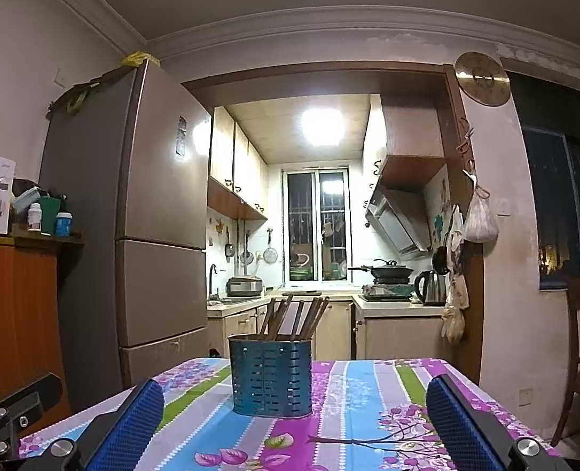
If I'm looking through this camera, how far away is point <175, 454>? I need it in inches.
14.2 inches
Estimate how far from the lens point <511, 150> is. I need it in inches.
56.9 inches
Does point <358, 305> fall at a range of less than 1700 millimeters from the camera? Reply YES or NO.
NO
